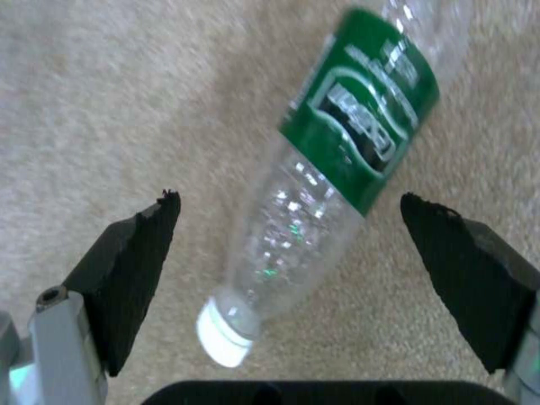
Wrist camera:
Can you see a green label? Write 1 for yes and 0 for no. -> 1
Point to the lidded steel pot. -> This image doesn't seem to have a lidded steel pot in it.
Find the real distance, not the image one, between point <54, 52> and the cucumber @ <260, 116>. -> No cucumber in view, so I can't say.
Check if point <298, 265> is closer to camera than point <437, 350>. Write 1 for yes and 0 for no. -> 1
Can you measure point <67, 192> to point <28, 120>? -> 51mm
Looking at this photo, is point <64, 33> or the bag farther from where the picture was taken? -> I don't see the bag anywhere in the frame.
